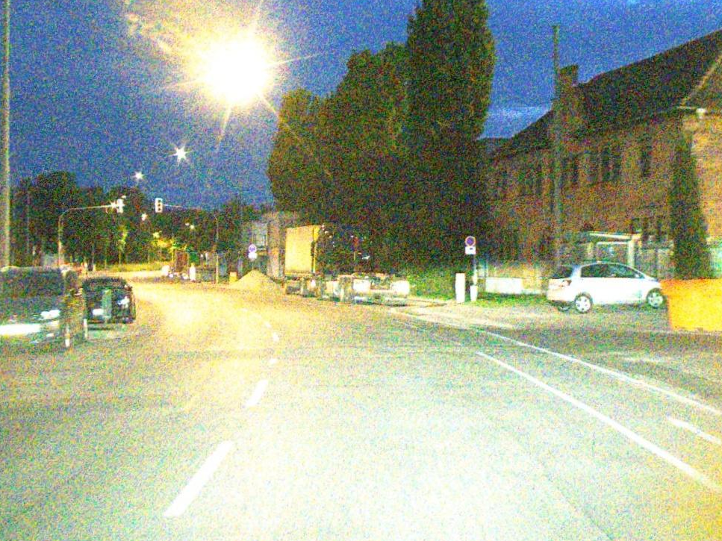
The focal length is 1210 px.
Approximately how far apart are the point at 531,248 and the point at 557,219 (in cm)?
900

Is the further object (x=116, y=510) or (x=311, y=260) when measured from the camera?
(x=311, y=260)

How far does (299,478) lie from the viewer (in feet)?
29.0

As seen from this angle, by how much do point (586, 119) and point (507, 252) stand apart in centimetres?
1196

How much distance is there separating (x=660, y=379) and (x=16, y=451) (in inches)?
375

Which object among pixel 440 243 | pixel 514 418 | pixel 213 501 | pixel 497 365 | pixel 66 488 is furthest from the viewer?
pixel 440 243

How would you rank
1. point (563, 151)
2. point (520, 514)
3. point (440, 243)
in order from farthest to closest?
point (440, 243) > point (563, 151) > point (520, 514)

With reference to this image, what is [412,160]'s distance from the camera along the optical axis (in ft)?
220

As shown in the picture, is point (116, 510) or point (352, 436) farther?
point (352, 436)

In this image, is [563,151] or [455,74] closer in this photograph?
[563,151]

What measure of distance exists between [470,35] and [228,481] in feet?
195

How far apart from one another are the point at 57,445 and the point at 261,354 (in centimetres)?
1129

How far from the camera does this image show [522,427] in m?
11.9

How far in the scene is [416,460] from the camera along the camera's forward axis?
958 cm

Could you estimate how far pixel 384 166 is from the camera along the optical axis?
74466mm

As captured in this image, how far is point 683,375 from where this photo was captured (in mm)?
17233

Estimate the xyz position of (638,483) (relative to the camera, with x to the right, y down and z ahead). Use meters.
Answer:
(1.99, 1.47, 8.58)

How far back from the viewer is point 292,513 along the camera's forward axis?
7.56 m

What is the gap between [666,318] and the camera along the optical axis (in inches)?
1363

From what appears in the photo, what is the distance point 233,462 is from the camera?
9555 millimetres

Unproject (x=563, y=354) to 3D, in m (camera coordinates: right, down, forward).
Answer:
(3.75, 1.48, 22.22)

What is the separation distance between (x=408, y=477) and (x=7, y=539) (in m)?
2.98

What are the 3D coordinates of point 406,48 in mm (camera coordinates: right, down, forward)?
(2927, -13492, 76508)
